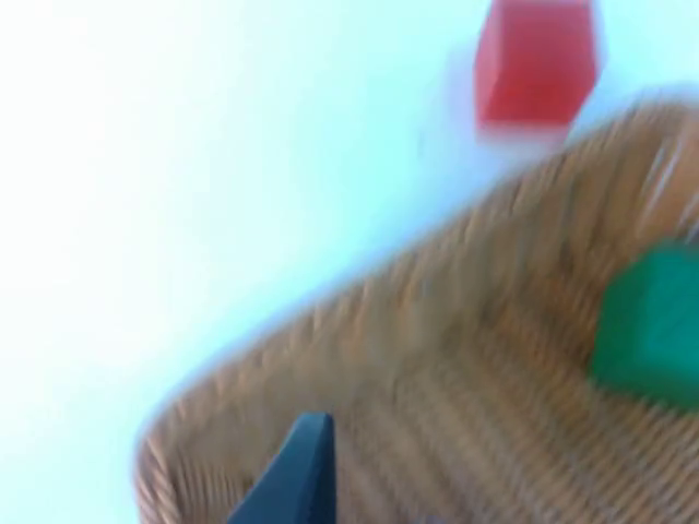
Question: What's the camera's distance to the surface at (431, 98)?
Answer: 0.357 meters

Question: What's the distance to the red cube @ (534, 66) from the camera position?
Answer: 0.309 meters

Question: please estimate depth for the surface at (27, 386)
Answer: 0.303 meters

Question: How far is the surface at (92, 456) from where the picture was taken?
Answer: 0.296 meters

Question: Depth reading at the surface at (330, 262)?
Answer: 0.327 meters

Question: Give an estimate of the distance between the surface at (431, 98) and the red cube @ (534, 66).
Answer: 0.063 meters

Question: Depth to the surface at (478, 73), please.
Answer: 0.353 meters

Question: The surface at (178, 285) — depth?
Answer: 0.321 meters

